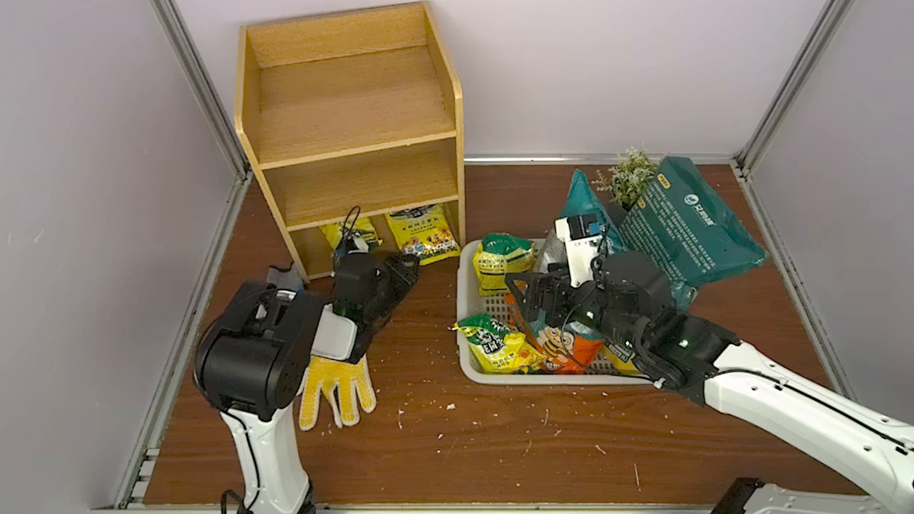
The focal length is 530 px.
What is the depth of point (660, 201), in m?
0.82
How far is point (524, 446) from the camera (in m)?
0.84
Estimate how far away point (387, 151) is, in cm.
82.4
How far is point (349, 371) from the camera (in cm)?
91.4
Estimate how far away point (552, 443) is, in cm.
84.2
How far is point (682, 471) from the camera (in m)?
0.80
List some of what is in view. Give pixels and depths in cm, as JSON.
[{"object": "artificial green plant", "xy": [626, 181], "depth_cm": 96.8}]
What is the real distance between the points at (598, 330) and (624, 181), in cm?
39.5
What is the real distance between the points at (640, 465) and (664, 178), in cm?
44.6
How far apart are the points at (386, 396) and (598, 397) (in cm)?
35.4
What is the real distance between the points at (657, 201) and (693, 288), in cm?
14.2
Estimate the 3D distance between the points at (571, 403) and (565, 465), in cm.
9.8
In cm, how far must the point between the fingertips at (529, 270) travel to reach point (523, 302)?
7.8
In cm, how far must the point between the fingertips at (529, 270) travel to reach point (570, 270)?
10.1
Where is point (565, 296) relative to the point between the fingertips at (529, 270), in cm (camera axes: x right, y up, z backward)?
3.4, -2.2, 9.4
